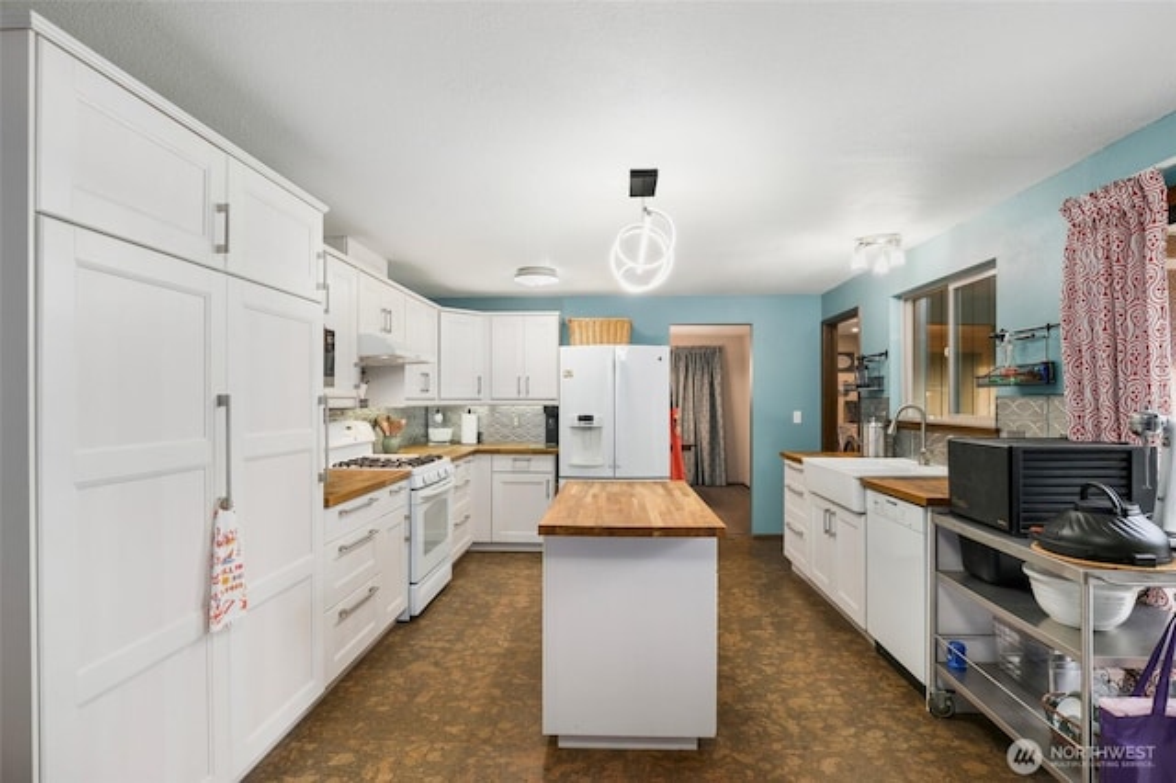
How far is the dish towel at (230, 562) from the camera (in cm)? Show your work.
Edges: (225, 507), (225, 628)
Real span ≈ 36.9 cm
Apparent span = 628 − 507 = 121 px
Focal length ≈ 540 px
Distance = focal length × real span ÷ apparent span = 540 × 36.9 ÷ 121 = 164.7 cm
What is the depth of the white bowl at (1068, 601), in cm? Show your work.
Edges: (1022, 567), (1141, 591)
Real span ≈ 39.2 cm
Apparent span = √((1141 − 1022)² + (591 − 567)²) = 121 px
Distance = focal length × real span ÷ apparent span = 540 × 39.2 ÷ 121 = 174.9 cm
